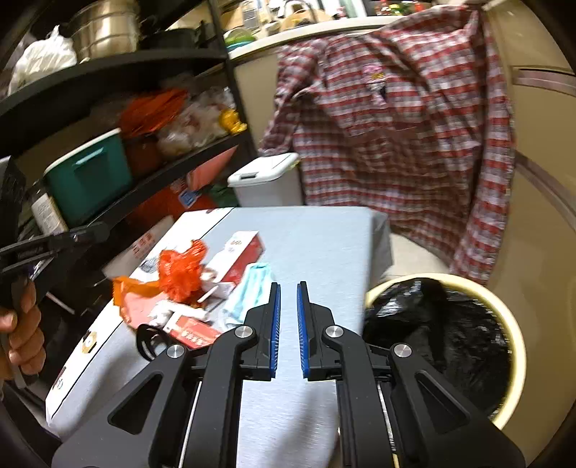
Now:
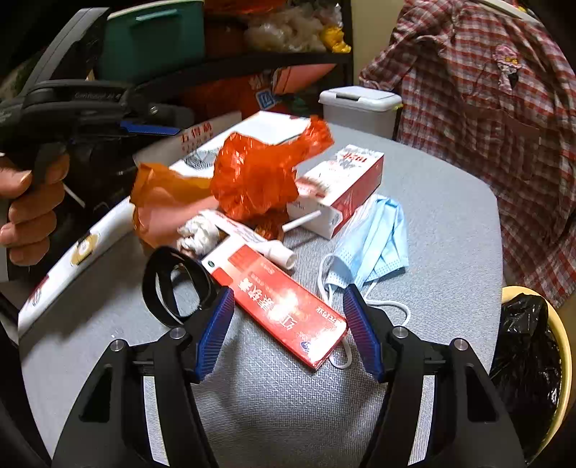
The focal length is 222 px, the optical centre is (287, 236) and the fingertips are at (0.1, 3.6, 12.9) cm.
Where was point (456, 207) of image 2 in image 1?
[324, 243]
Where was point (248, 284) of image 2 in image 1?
[186, 333]
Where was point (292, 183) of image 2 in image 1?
[197, 275]
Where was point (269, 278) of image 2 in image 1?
[195, 327]
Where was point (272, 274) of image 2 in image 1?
[196, 326]
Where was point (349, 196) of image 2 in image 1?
[233, 271]
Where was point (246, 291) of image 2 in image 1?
[185, 336]
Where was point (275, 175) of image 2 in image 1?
[186, 274]
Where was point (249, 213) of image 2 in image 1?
[183, 297]
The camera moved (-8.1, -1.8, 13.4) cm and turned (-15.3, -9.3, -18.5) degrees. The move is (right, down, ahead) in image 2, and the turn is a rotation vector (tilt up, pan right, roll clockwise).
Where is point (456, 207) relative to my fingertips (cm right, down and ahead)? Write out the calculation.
In image 1: (324, 243)
Lens distortion: too large to triangulate
Estimated depth ≈ 21.3 cm
Right of the camera ≈ 20.7 cm
Down from the camera ≈ -3.5 cm
Offset = (right, down, depth) − fingertips = (20.7, -3.5, 21.3) − (0.1, 3.6, 12.9) = (20.6, -7.1, 8.4) cm
Would closing now pinch that exact spot? no
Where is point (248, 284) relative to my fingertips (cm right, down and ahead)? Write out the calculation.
In image 1: (186, 333)
Lens distortion: too large to triangulate
Estimated depth ≈ 13.6 cm
Right of the camera = (x − centre x) × depth / focal length = (248 − 287) × 13.6 / 222 = -2.4 cm
Down from the camera = (y − centre y) × depth / focal length = (284 − 236) × 13.6 / 222 = 2.9 cm
Offset = (right, down, depth) − fingertips = (-2.4, 2.9, 13.6) − (0.1, 3.6, 12.9) = (-2.5, -0.7, 0.7) cm
Would closing now pinch that exact spot? maybe
